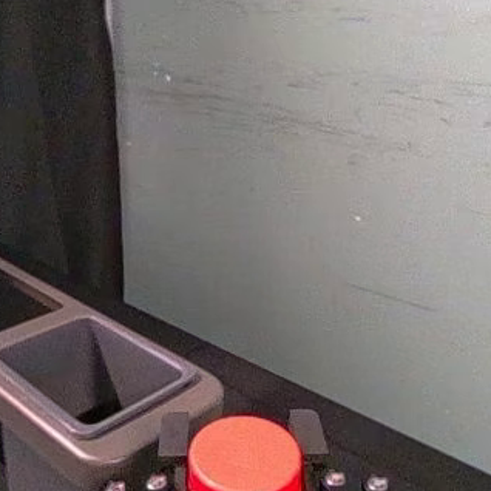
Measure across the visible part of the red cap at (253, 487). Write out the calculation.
True span ≈ 2.6 cm
Opposite edges: (187, 487), (304, 487)
Apparent span = 304 - 187 = 117 px
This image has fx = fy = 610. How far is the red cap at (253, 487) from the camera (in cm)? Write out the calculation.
Depth = focal length · true span / apparent span = 610 · 2.6 / 117 = 13.6 cm
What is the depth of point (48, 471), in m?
0.212
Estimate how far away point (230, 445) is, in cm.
14.1
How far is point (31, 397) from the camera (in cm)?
20.0
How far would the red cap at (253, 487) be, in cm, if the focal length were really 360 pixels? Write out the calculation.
Depth = focal length · true span / apparent span = 360 · 2.6 / 117 = 8.0 cm
